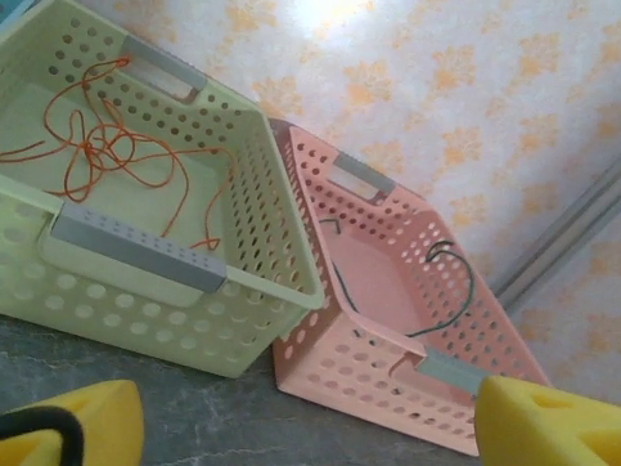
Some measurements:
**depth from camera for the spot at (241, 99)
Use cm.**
Estimated at 48.9 centimeters.

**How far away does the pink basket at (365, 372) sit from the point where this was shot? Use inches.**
12.7 inches.

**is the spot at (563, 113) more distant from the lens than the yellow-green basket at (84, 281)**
yes

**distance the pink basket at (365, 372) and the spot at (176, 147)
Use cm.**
Looks like 29.7 centimeters.

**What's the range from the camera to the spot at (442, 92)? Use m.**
Maybe 0.539 meters.

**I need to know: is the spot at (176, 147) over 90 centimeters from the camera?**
no

